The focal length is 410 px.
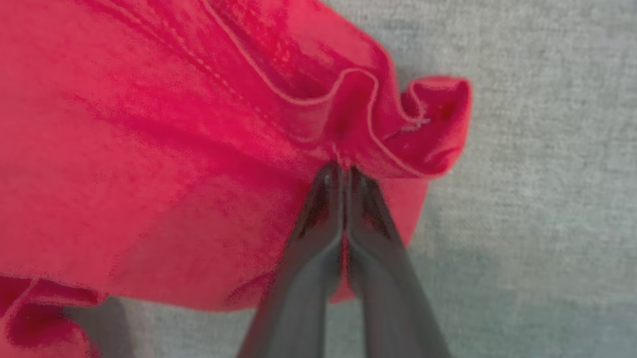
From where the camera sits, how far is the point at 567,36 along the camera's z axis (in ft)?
0.296

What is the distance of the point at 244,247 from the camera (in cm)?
10.2

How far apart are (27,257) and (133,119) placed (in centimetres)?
4.5

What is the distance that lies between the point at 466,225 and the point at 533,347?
0.125ft

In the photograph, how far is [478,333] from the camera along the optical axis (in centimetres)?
10.8

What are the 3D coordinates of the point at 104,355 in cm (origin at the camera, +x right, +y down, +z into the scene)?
(-6.1, 5.0, 12.1)

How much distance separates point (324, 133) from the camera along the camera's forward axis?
93mm

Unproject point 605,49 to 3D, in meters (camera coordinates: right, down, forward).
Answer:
(0.067, -0.030, 0.090)

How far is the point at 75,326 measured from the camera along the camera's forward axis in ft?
0.370

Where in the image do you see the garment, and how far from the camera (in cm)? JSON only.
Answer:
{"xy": [5, 89], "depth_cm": 9.7}

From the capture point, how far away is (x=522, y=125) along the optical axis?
0.312 ft

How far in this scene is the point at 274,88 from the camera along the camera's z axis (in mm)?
89

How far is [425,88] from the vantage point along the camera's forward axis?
9.0 centimetres

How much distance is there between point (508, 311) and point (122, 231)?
0.099 metres

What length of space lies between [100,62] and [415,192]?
0.269 feet
